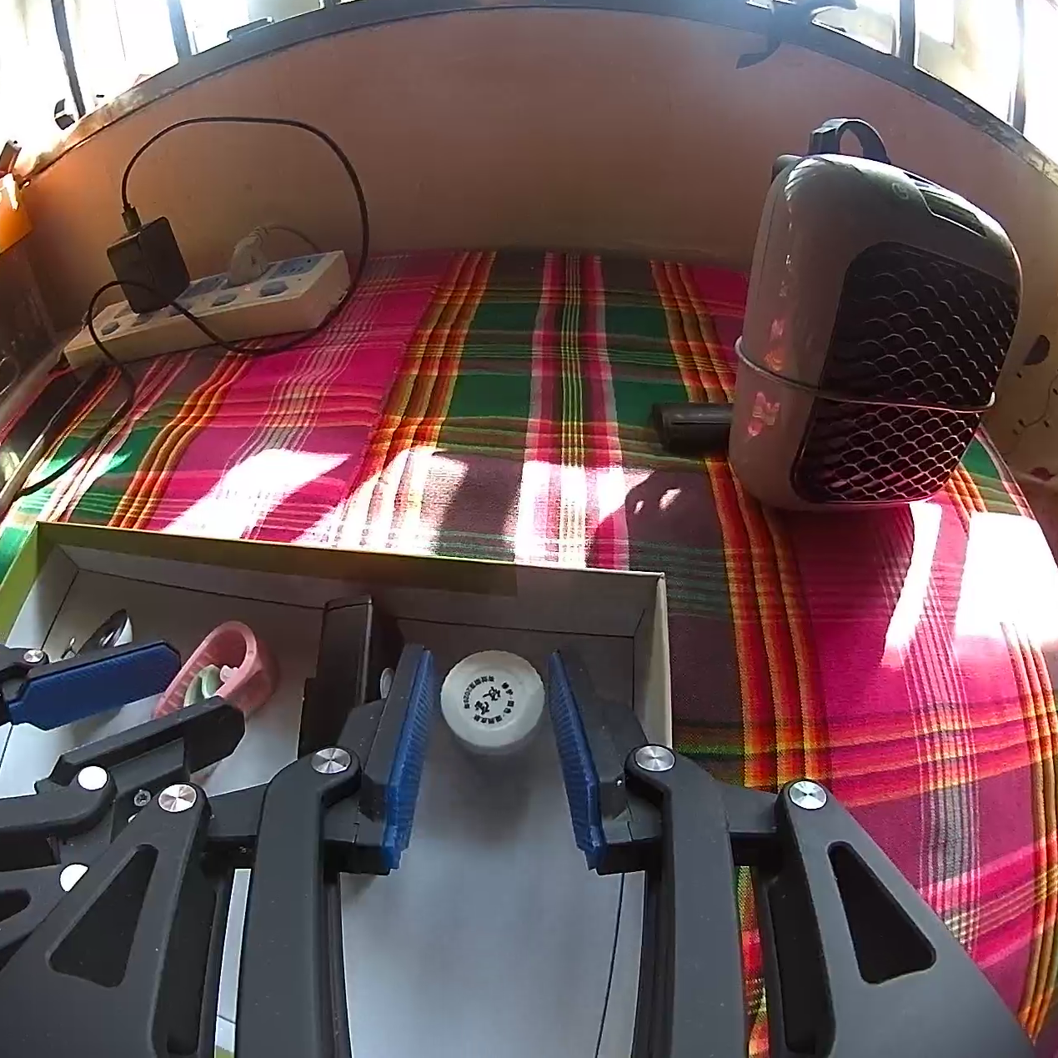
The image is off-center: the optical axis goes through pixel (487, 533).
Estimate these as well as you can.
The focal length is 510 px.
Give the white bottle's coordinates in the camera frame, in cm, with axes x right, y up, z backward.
(0.2, -4.2, -12.3)

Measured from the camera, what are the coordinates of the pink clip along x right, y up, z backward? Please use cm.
(-7.7, -4.1, -13.4)

